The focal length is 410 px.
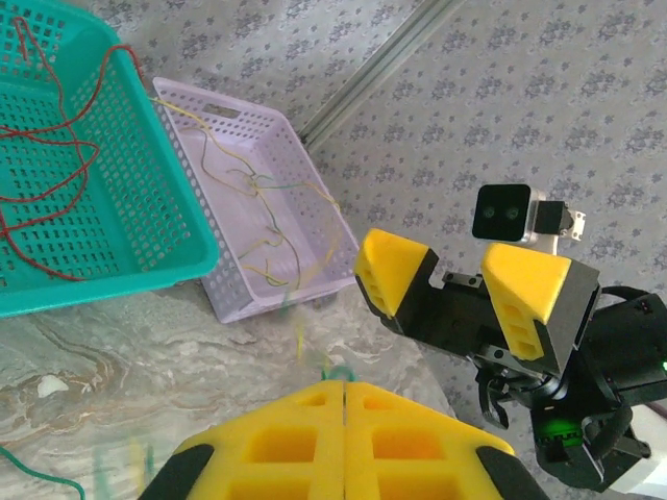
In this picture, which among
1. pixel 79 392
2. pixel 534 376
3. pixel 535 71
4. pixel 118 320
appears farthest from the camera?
pixel 535 71

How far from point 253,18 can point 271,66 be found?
10.9 cm

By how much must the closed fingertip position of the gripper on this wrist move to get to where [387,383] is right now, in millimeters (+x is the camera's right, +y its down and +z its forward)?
(77, 179, 564)

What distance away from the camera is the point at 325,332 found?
0.621 m

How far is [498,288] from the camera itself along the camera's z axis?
7.50 inches

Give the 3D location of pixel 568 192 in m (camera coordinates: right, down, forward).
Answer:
(0.390, -0.099, 0.688)

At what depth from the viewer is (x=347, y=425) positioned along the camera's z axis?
6.9 cm

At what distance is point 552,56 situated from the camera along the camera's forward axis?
682 millimetres

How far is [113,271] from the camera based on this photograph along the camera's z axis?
43.2 centimetres

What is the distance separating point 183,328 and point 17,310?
0.205 metres

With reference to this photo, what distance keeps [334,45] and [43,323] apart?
64.7 centimetres

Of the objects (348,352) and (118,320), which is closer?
(118,320)

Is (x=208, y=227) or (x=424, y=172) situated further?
(x=424, y=172)

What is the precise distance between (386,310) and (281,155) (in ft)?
1.678

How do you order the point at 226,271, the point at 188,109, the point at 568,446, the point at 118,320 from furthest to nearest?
the point at 188,109 → the point at 226,271 → the point at 118,320 → the point at 568,446

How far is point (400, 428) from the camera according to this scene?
0.071m

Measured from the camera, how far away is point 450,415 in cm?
74.4

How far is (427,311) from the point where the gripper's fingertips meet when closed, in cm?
20.6

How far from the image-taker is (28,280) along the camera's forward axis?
36.9cm

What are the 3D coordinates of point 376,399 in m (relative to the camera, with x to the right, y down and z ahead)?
(0.008, 0.029, 0.080)

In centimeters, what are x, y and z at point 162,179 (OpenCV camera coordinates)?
(-18.7, -7.5, 43.2)

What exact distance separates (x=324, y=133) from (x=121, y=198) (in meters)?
0.578

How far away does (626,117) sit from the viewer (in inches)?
24.96

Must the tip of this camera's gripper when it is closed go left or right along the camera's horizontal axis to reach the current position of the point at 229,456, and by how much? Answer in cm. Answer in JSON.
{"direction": "left", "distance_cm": 1.8}

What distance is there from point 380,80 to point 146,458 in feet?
2.570

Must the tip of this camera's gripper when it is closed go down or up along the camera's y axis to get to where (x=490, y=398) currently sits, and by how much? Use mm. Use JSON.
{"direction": "down", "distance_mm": 74}

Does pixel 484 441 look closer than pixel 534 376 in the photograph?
Yes
